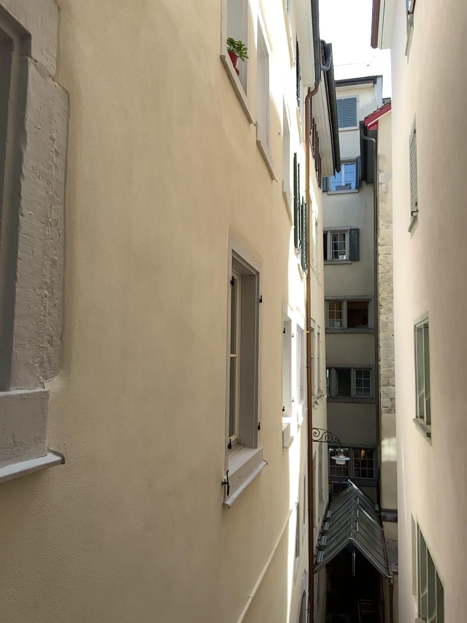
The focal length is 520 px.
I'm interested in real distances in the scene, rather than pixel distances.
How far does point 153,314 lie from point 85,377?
632 mm

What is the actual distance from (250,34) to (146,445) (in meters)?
3.62

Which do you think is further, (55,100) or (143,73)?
(143,73)

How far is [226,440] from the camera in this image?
12.8 feet

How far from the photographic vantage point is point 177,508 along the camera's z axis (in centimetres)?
250

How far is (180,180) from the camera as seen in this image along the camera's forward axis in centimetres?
256

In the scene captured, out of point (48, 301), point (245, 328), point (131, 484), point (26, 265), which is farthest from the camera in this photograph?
point (245, 328)

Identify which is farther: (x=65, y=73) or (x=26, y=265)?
(x=65, y=73)

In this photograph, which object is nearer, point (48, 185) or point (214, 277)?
point (48, 185)

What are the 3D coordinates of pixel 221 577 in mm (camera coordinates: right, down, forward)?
(-84, 1703, 3314)

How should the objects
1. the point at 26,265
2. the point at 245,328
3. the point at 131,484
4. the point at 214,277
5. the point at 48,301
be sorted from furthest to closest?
the point at 245,328, the point at 214,277, the point at 131,484, the point at 48,301, the point at 26,265

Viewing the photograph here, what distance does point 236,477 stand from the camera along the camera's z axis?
149 inches

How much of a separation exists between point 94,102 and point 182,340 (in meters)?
1.25

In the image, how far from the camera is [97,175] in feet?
5.62

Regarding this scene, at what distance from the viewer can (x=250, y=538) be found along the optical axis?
4.18 m

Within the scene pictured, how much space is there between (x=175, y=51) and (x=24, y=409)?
1.86 meters

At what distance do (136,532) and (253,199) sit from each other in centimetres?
296

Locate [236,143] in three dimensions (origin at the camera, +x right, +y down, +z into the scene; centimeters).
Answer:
(1, -118, 369)

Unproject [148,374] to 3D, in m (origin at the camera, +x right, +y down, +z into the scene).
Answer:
(-0.36, 0.27, 2.16)

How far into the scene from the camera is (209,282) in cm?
306

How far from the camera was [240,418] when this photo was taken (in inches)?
181

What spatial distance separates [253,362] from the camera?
4812 millimetres

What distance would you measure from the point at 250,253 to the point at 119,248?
2556 millimetres
